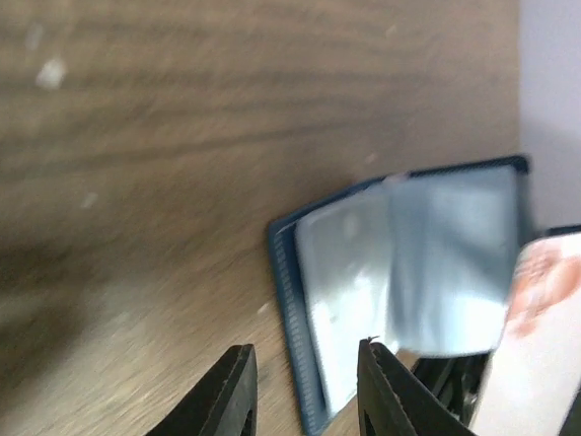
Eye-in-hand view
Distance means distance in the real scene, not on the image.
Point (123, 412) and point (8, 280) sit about 4.8 centimetres from each other.
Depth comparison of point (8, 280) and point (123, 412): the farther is point (123, 412).
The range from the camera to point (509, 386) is 9.9 centimetres.
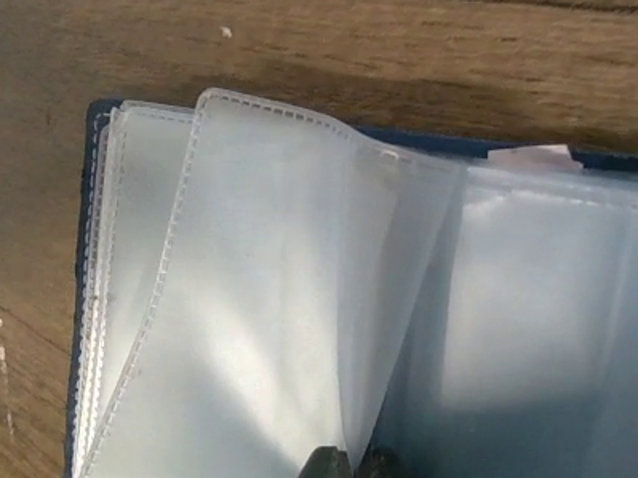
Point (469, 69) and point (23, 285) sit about 12.3 centimetres from each other.
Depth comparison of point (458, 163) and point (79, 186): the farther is point (79, 186).
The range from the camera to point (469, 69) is 9.0 centimetres.
